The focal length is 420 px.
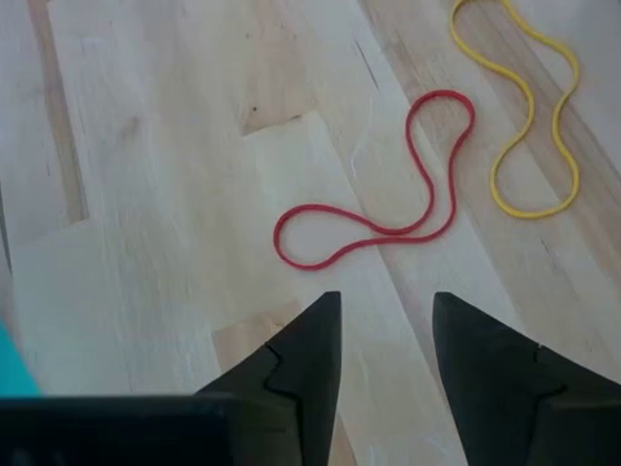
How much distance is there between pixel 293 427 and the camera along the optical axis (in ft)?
0.175

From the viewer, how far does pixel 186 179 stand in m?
0.224

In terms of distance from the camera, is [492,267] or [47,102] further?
[47,102]

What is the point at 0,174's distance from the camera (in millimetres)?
243

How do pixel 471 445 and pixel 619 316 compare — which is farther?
pixel 619 316

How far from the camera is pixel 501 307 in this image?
0.592 ft

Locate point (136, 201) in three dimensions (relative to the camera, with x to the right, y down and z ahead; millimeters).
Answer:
(-89, -16, 225)

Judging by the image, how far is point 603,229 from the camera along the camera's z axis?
0.600 feet

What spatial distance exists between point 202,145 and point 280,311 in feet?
0.325

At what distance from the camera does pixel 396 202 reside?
203mm

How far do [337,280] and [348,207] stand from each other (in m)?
0.036

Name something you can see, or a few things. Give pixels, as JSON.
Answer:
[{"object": "red band", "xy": [435, 199]}]

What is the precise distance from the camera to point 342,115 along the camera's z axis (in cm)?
22.2

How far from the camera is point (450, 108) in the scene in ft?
0.702

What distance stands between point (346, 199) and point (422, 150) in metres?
0.047

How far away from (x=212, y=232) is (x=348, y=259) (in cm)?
6.9

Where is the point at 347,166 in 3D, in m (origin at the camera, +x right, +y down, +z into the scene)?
(0.019, -0.034, 0.213)
